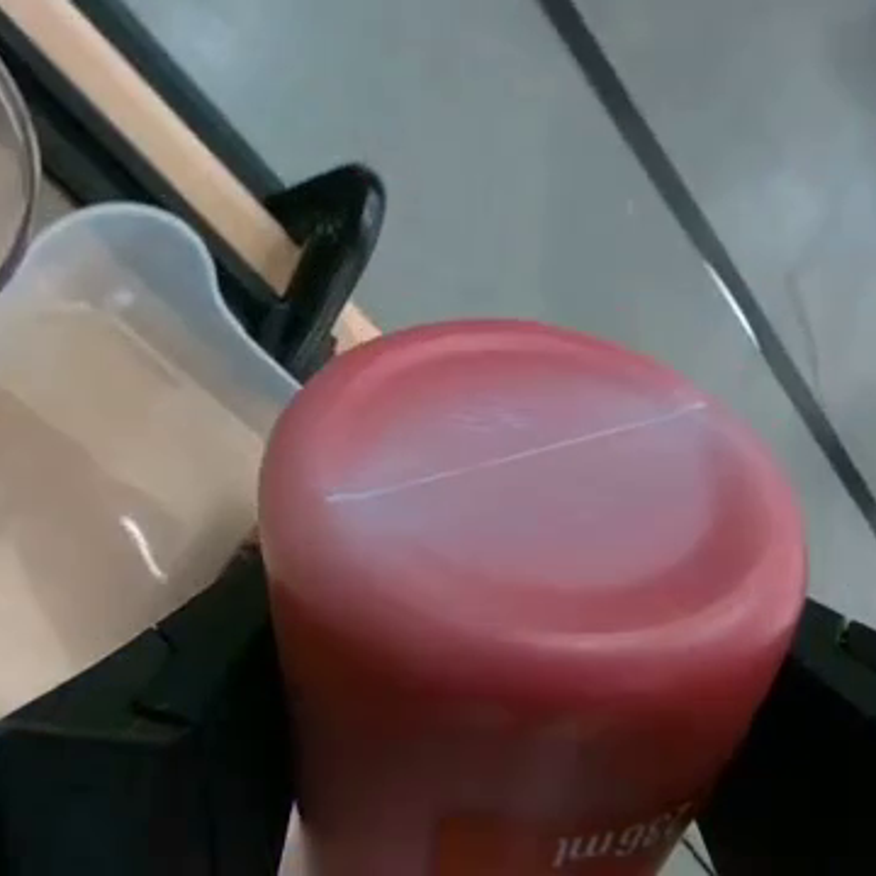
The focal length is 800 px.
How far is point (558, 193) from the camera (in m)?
1.438
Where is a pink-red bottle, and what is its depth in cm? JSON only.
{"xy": [531, 534], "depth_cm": 6.5}
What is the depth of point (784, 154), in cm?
184.4
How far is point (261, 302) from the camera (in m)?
0.244
